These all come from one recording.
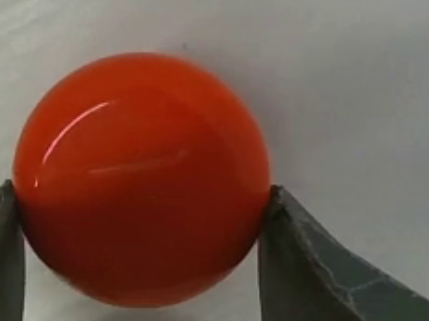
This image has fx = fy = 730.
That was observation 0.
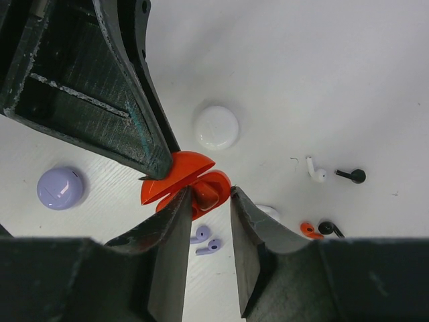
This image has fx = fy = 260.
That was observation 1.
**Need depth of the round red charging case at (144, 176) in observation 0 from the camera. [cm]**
13 cm.

